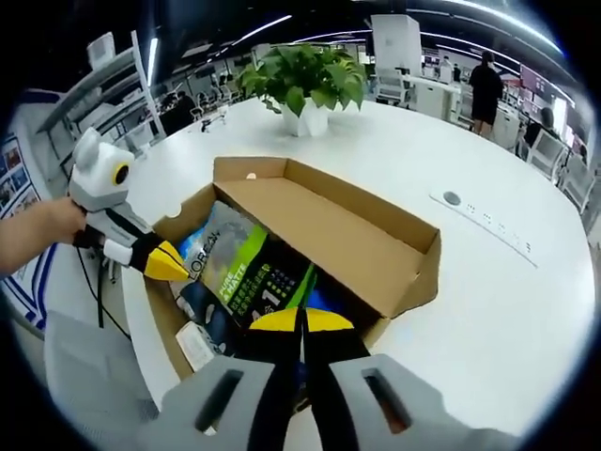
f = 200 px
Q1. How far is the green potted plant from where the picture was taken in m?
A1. 0.415 metres.

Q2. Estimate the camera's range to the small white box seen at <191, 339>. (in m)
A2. 0.143 metres.

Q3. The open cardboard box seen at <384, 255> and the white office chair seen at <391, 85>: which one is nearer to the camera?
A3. The open cardboard box.

